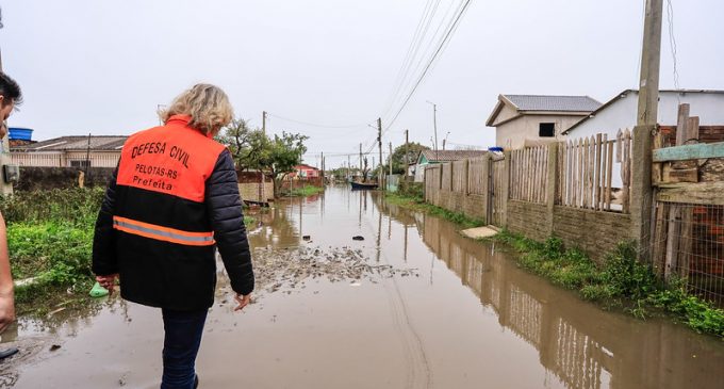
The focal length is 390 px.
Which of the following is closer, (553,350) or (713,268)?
(553,350)

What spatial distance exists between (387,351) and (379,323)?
25.6 inches

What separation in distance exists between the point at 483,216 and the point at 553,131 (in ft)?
51.2

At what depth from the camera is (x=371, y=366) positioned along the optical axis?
9.89ft

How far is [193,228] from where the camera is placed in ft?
6.56

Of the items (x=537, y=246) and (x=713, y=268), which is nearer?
(x=713, y=268)

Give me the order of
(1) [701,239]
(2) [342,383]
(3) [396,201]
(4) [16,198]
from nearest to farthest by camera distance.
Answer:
(2) [342,383] < (1) [701,239] < (4) [16,198] < (3) [396,201]

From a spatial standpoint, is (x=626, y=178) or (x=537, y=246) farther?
(x=537, y=246)

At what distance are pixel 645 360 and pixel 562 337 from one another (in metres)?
0.63

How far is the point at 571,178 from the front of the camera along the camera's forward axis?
638 centimetres

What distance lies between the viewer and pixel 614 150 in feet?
18.5

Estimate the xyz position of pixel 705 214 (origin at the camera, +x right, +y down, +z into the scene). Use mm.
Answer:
(3737, 220, 4297)

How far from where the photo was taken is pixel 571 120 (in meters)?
23.2

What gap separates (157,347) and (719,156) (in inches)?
211

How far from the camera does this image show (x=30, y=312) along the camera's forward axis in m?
4.03

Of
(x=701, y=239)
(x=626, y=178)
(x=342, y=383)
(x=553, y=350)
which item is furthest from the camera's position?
(x=626, y=178)

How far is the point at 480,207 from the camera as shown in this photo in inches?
426

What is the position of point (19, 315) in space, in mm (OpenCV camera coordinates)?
(-3424, 1214, 3949)

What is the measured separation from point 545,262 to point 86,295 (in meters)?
6.12

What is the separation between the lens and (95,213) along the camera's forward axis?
27.8 ft

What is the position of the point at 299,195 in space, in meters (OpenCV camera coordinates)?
(-4.80, 0.08, 30.42)

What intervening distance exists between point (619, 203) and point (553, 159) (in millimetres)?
1838

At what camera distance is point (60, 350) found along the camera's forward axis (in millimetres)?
3252
